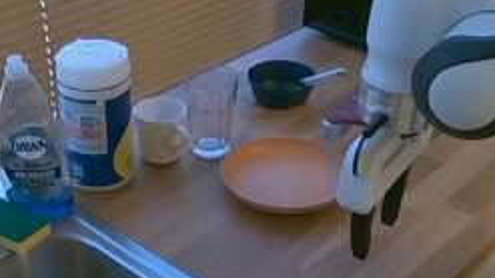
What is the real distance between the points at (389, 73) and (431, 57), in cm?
10.4
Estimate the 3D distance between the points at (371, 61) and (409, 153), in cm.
14.6
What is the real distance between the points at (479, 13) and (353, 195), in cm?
22.6
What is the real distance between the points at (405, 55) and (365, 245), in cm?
24.2
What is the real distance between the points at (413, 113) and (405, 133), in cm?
2.5
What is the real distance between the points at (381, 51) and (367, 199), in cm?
15.9
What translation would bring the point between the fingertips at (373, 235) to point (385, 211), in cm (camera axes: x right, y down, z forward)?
2.1, -2.8, 2.2
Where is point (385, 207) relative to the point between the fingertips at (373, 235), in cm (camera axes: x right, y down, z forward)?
2.1, -3.3, 2.0
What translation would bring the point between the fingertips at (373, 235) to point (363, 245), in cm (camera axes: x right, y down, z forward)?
-2.5, 0.6, -4.9
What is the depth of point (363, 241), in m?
0.94
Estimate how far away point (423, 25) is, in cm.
80.8
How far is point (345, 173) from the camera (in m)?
0.86
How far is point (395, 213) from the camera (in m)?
1.01
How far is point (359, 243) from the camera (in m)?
0.95
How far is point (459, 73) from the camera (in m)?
0.72
